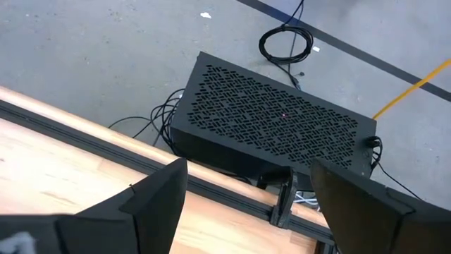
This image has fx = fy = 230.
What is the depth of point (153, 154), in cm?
30.2
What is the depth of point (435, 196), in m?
1.420
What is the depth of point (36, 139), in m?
0.286
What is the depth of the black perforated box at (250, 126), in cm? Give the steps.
True size ≈ 59.9 cm
Edges: (181, 99), (370, 174)
Size in the image = √((370 - 181)² + (174 - 99)²) = 203 px
Distance = focal length · true size / size in the image = 230 · 59.9 / 203 = 67.9 cm
